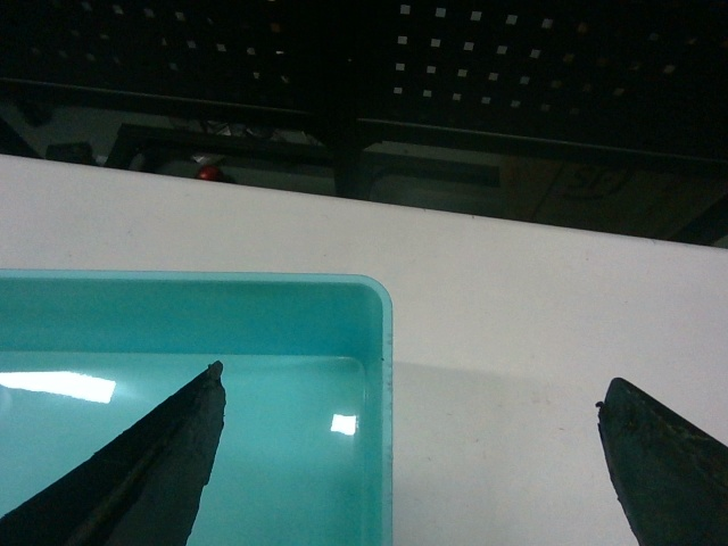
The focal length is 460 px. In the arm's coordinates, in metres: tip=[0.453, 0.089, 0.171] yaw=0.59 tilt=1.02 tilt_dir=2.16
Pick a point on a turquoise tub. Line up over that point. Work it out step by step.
Turquoise tub: at (309, 472)
Where the gripper would land: (399, 434)
Offset right in the picture ≈ -0.044 m
Offset up in the picture ≈ -0.003 m
Picture right, in the arm's axes = (cos(yaw), sin(yaw)) = (cos(0.59), sin(0.59)) = (0.831, 0.556)
Picture up, in the arm's axes = (-sin(yaw), cos(yaw)) = (-0.556, 0.831)
Move = offset right × picture right + offset up × picture up = -0.044 × (0.831, 0.556) + (-0.003) × (-0.556, 0.831) = (-0.035, -0.027) m
New position = tip + move = (0.453, 0.089) + (-0.035, -0.027) = (0.418, 0.062) m
Length of the move = √((-0.035)² + (-0.027)²) = 0.044 m
Already lined up (within 0.02 m)? 0.044 ≥ 0.02, so no
